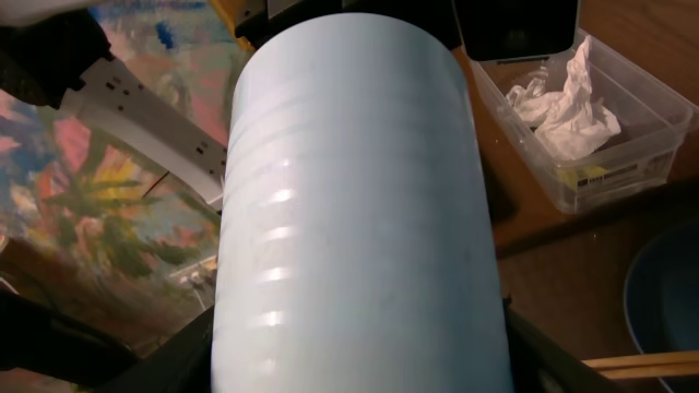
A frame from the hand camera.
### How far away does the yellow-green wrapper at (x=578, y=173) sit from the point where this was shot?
13.9 in

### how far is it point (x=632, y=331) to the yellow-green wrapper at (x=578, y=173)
5.9 in

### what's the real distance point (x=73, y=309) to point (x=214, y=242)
26.4 in

